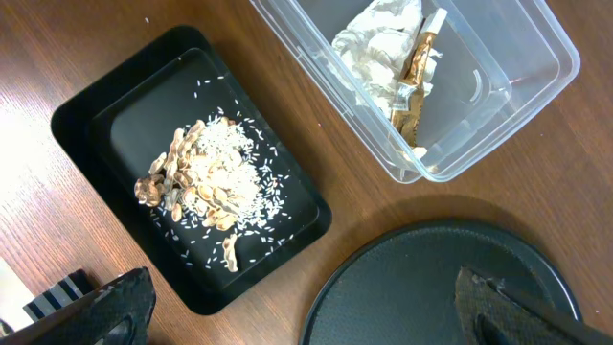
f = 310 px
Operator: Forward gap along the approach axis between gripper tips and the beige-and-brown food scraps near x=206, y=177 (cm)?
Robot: 25
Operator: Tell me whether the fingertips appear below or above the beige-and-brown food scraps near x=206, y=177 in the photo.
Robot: below
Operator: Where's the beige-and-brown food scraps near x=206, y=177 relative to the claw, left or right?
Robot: left
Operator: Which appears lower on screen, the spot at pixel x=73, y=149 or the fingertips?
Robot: the fingertips
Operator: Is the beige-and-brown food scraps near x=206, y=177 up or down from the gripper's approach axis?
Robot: down
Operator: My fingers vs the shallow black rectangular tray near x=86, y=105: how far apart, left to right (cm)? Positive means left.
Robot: 24
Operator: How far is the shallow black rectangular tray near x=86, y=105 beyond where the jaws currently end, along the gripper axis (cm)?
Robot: 27
